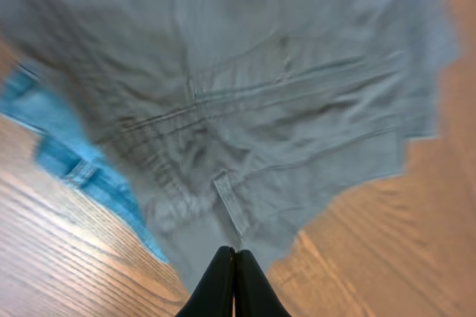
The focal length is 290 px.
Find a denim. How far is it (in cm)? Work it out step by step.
Pixel: (71, 158)
Edge pixels: (7, 77), (150, 253)
Size in the image = sqrt((150 - 7)**2 + (253 - 77)**2) = 227 px
True size ~ 19.8 cm
Depth = focal length * true size / size in the image = 290 * 19.8 / 227 = 25.3 cm
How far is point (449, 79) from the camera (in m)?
0.315
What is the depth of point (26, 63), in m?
0.216
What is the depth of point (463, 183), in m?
0.378
